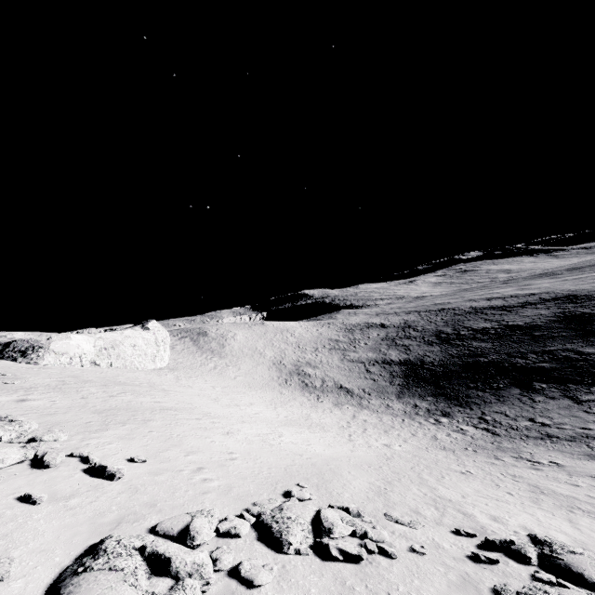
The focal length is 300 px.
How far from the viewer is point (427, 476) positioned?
1805 cm

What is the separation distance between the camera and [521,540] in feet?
31.8

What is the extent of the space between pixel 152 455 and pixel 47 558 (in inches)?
277

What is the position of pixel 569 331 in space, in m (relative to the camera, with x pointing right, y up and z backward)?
(44.13, -5.51, -48.28)

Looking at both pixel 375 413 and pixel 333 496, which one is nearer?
pixel 333 496

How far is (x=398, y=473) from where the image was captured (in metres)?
18.0

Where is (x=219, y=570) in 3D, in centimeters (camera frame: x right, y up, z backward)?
(-185, -652, -711)

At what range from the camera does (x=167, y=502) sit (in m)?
9.91

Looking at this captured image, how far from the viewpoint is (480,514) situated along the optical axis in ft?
41.1

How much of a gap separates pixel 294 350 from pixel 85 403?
166ft

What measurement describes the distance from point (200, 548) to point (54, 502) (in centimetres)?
472

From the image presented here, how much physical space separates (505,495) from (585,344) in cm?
4088

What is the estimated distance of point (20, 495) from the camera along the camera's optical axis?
8.86 metres

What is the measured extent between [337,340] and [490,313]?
38.0 metres

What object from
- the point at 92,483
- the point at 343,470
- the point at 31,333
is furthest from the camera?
the point at 31,333

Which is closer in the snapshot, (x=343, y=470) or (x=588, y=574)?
(x=588, y=574)

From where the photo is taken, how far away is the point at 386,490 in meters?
14.6

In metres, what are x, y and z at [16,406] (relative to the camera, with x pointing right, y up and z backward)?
(-15.66, -6.08, -16.56)

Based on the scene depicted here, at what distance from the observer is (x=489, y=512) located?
41.9ft

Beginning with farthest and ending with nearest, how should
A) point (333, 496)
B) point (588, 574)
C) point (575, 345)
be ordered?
1. point (575, 345)
2. point (333, 496)
3. point (588, 574)

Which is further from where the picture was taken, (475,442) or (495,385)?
(495,385)

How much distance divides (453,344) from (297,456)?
5132cm

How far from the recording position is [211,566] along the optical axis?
267 inches
